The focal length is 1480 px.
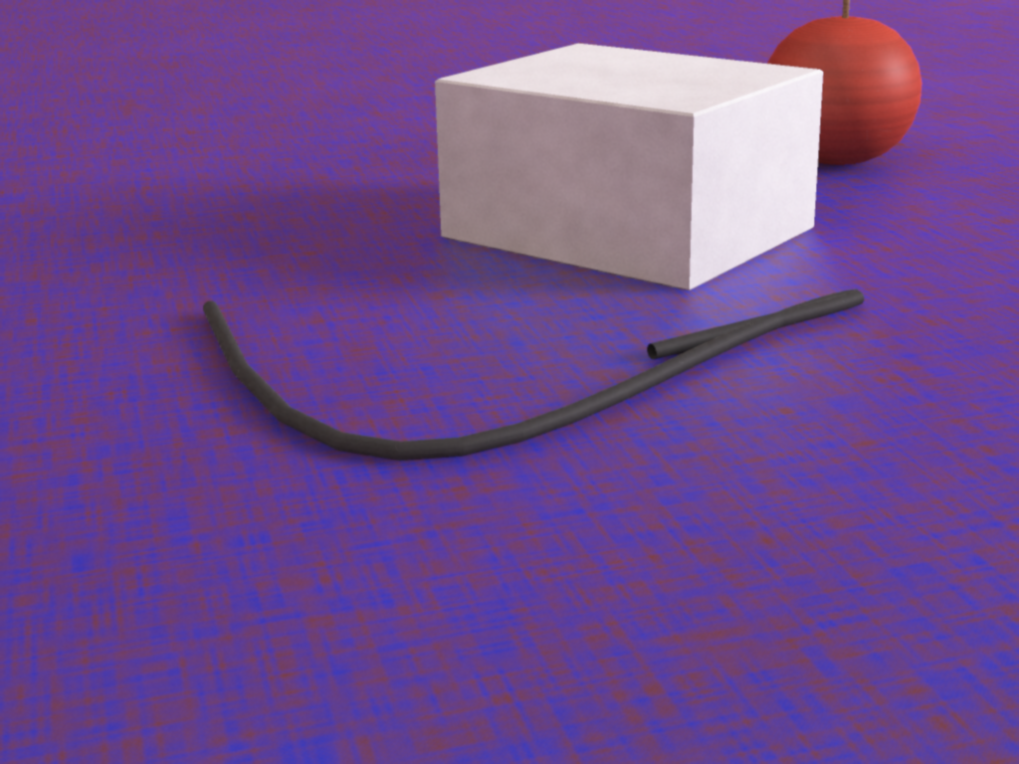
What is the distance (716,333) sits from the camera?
0.405 meters

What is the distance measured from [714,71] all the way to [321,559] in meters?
0.256

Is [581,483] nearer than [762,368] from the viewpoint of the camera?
Yes

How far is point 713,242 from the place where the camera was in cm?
45.4

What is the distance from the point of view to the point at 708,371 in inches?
15.34

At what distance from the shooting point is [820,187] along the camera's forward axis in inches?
21.90

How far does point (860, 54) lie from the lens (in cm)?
55.2

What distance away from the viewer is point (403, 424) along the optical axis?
0.362 meters

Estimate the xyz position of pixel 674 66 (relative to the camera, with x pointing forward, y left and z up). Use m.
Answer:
(0.497, -0.055, 0.106)

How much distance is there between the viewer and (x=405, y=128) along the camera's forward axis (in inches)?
26.10

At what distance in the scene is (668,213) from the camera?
0.444 m

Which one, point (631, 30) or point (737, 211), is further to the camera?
point (631, 30)

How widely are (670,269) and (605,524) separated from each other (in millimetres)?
156

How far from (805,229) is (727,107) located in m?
0.076

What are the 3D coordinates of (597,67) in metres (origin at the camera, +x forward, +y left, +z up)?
(0.498, -0.030, 0.106)

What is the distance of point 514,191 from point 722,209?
69mm

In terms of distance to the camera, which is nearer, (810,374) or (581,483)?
(581,483)
